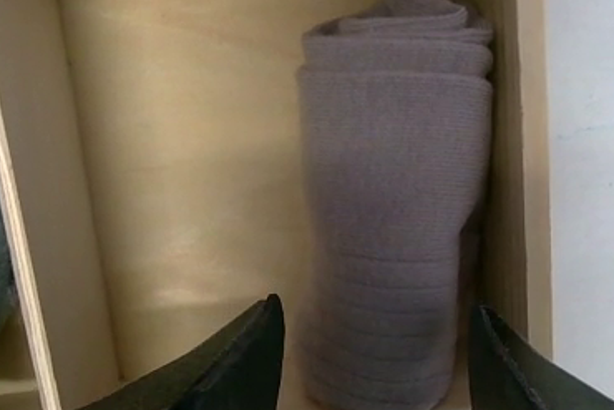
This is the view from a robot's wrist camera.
<question>Estimate how far the taupe sock @ (394, 87) sits to the left or right of the gripper tips.</question>
<answer>right 0.004 m</answer>
<question>What is the forward (approach-axis) distance from the jaw tips to the taupe sock @ (394, 87)?</question>
<answer>0.029 m</answer>
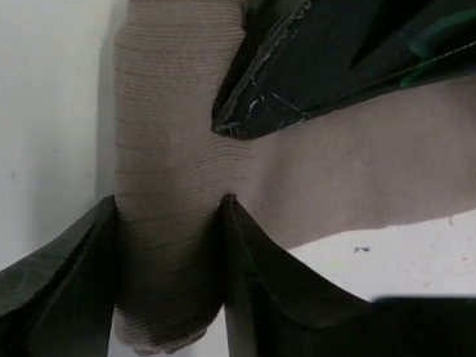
<question>Estimate how far the taupe sock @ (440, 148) sits to the left or right of the gripper tips.</question>
<answer>right 0.089 m</answer>
<question>What is the forward (approach-axis) distance from the jaw tips to the taupe sock?</question>
<answer>0.025 m</answer>
